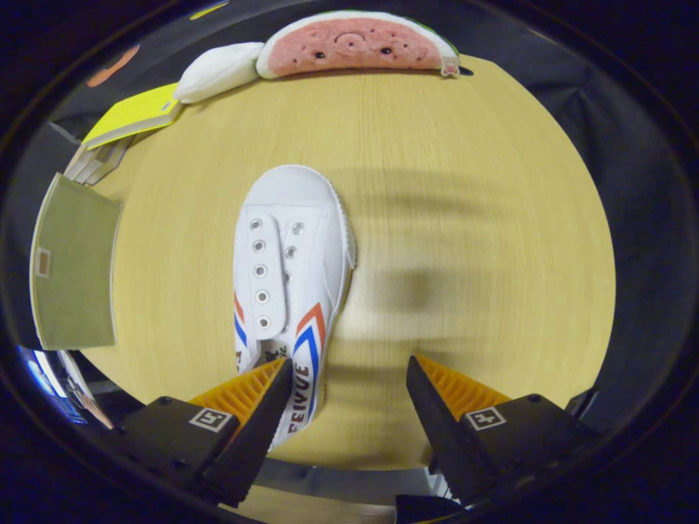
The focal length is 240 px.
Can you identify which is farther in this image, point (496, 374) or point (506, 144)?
point (506, 144)

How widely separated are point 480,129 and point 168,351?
45.8 centimetres

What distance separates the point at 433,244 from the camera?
178 millimetres

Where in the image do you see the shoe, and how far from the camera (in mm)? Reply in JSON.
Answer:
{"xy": [291, 270], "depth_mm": 148}

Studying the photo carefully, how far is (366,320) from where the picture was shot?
16.9 centimetres

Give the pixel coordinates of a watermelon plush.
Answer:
[357,44]

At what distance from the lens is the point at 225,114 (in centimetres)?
25.1

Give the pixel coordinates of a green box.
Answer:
(75,266)

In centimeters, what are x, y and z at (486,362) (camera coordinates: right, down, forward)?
(11.0, 9.1, 14.7)

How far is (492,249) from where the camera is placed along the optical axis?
17.1cm

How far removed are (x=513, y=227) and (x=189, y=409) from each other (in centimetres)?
26.9

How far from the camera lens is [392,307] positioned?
16.9 centimetres

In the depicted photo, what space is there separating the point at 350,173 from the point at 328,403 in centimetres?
22.8

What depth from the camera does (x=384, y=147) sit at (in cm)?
20.6

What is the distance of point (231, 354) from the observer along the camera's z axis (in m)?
0.172

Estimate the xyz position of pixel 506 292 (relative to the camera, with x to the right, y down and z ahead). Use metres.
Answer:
(0.129, 0.028, 0.161)

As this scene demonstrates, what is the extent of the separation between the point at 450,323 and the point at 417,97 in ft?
1.003

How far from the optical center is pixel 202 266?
19.7 centimetres

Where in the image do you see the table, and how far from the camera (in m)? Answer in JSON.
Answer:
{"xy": [461, 182], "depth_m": 0.189}

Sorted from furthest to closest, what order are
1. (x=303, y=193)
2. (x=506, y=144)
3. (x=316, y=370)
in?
(x=506, y=144) → (x=303, y=193) → (x=316, y=370)
